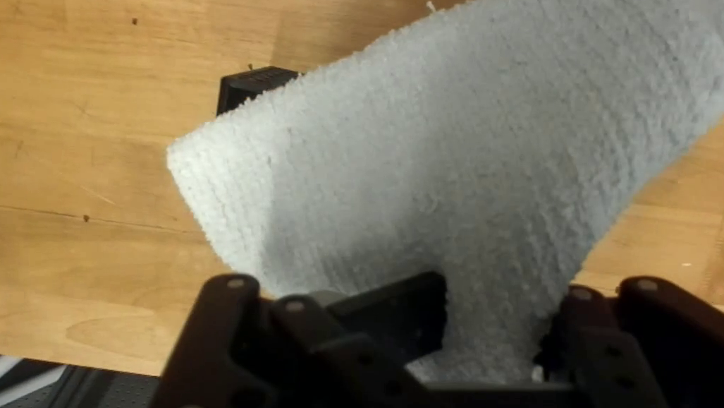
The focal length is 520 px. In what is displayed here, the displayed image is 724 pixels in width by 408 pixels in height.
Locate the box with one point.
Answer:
(248,85)

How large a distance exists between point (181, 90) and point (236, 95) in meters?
0.156

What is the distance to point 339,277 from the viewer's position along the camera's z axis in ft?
0.496

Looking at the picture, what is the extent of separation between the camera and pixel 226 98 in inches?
10.52

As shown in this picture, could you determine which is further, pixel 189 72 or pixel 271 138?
pixel 189 72

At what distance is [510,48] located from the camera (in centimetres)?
13.8

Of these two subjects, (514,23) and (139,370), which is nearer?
(514,23)

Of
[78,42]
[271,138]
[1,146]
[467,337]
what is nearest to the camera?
[467,337]

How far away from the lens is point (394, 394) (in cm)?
8.5

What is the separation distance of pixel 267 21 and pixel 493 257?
1.008 ft

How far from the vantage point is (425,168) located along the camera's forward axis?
0.460ft

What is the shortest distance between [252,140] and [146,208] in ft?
1.028

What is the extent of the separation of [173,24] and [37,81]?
0.403 ft

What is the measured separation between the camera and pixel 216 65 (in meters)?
0.391

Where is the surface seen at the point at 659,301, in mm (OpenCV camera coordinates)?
(67, 22, 119)

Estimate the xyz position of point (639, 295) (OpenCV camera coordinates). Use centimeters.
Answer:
(6.4, 2.1, 12.3)

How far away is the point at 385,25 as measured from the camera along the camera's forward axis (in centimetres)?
38.0

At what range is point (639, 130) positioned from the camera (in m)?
0.129
